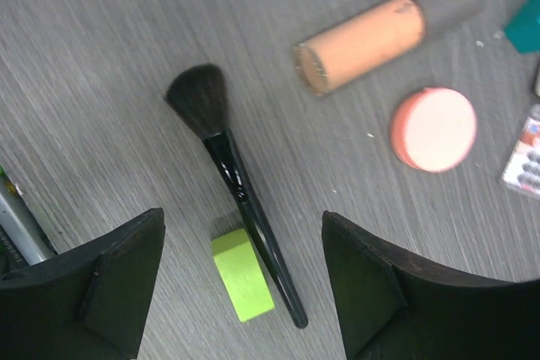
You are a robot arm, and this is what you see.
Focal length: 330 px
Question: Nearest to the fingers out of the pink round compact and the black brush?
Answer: the black brush

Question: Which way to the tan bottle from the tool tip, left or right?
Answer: right

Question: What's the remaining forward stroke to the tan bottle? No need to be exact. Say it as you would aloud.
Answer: ninety-eight millimetres

